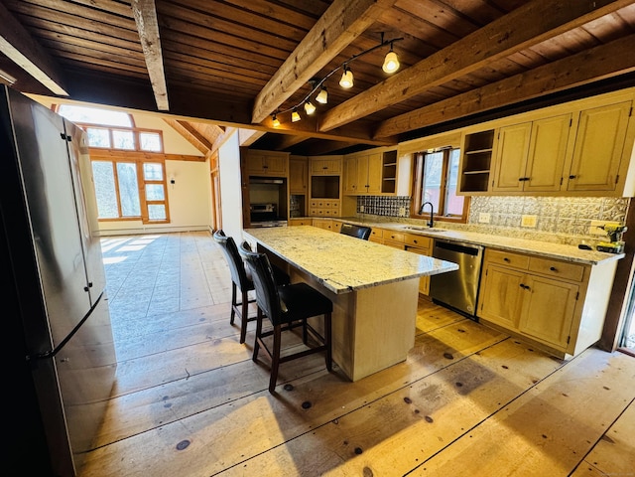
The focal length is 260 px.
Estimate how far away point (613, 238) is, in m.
2.156
